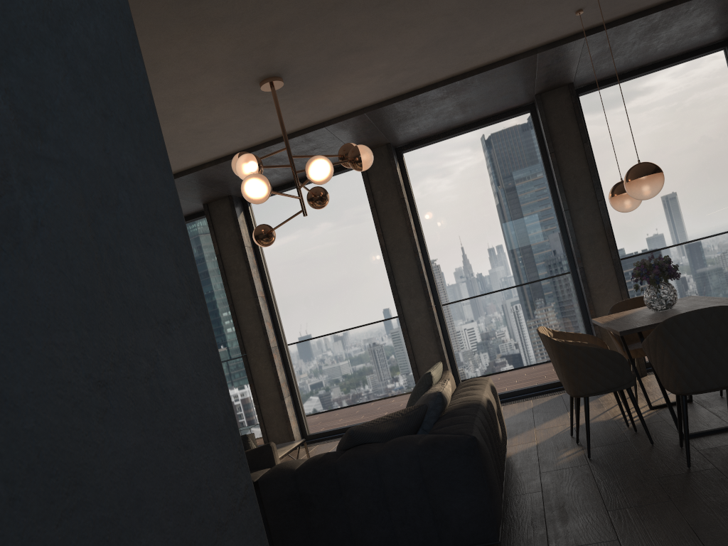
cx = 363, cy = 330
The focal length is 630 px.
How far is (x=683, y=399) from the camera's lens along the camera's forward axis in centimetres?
343

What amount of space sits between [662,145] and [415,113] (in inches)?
101

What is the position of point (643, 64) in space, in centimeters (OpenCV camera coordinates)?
(277, -264, 623)

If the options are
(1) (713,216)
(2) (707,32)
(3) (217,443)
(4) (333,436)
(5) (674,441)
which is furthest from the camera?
(4) (333,436)

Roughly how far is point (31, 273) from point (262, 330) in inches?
267

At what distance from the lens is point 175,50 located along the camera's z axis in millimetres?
3746

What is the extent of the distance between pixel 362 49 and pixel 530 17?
128cm

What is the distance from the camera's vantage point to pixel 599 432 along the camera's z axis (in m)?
4.58

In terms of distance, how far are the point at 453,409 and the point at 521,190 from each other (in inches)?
152

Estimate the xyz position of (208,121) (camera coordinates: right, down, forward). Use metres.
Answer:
(-1.23, -1.66, 4.97)

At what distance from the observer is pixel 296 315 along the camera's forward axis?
741cm

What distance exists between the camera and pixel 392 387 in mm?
7190

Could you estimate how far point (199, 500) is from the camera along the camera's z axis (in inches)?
25.5

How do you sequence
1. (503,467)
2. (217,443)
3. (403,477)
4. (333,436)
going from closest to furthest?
(217,443)
(403,477)
(503,467)
(333,436)

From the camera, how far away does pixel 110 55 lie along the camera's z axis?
2.28 feet

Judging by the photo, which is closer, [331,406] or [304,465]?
[304,465]

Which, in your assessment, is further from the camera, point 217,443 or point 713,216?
point 713,216

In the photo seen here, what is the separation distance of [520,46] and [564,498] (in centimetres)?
362

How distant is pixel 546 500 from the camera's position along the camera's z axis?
3464mm

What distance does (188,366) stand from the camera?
69cm

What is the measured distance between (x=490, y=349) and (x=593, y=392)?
2.91 meters

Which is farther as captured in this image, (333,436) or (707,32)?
(333,436)

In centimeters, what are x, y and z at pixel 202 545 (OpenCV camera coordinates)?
(-16, 22, 63)
